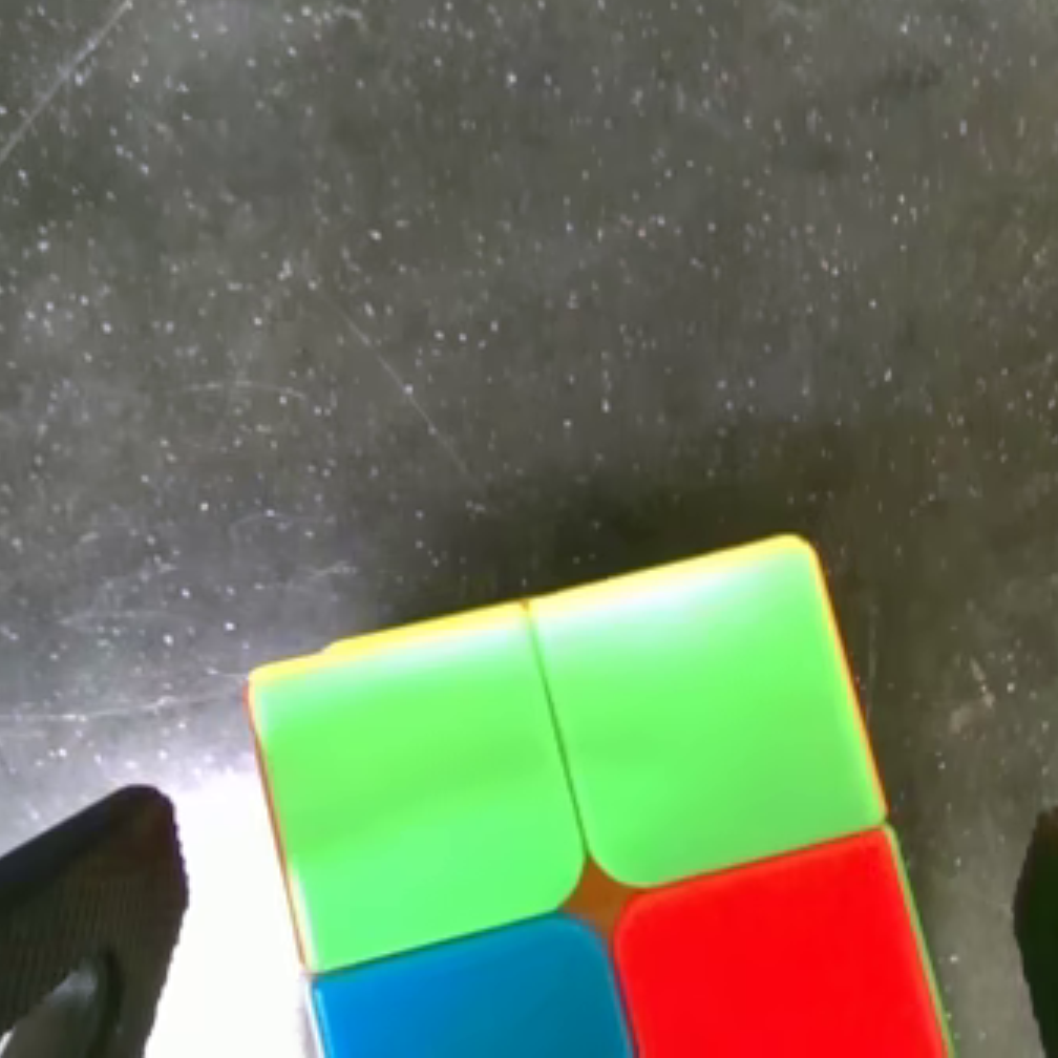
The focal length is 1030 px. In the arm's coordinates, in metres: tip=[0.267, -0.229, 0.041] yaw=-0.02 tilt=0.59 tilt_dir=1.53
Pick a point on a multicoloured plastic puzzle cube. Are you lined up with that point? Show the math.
Multicoloured plastic puzzle cube: at (596, 883)
Spot straight below the gripper: (605, 817)
Error right in the image ≈ -0.001 m
Error up in the image ≈ -0.002 m
Image right, in the arm's axes = (cos(yaw), sin(yaw)) = (cos(-0.02), sin(-0.02)) = (1.000, -0.020)
Image up, in the arm's axes = (-sin(yaw), cos(yaw)) = (0.020, 1.000)
Move = error right * image right + error up * image up = -0.001 * (1.000, -0.020) + (-0.002) * (0.020, 1.000) = (-0.001, -0.002) m
New position = tip + move = (0.267, -0.229) + (-0.001, -0.002) = (0.266, -0.231) m
Distance to move = sqrt((-0.001)^2 + (-0.002)^2) = 0.002 m
Lined up (within 0.02 m)? 0.002 < 0.02, so yes
